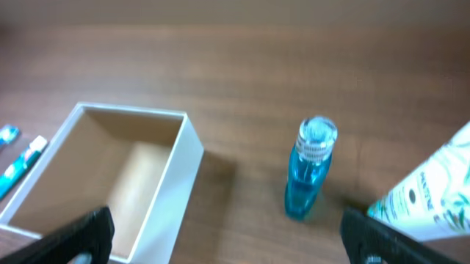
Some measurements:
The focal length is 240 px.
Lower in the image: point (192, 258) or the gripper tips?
Point (192, 258)

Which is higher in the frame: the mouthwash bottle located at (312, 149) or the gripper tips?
The mouthwash bottle located at (312, 149)

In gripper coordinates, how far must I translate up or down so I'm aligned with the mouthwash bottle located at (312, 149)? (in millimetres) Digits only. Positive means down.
25

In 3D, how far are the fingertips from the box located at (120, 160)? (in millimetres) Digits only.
377

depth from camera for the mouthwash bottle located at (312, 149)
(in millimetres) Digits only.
198

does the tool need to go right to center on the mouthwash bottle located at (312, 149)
Yes

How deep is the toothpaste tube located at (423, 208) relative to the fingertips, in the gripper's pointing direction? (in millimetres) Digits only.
78

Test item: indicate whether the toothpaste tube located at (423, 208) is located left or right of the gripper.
right

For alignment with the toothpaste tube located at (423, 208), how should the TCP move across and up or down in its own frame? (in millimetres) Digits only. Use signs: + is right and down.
(154, 65)

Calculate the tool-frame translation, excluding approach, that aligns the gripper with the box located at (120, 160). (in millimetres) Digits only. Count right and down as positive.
(-199, 148)

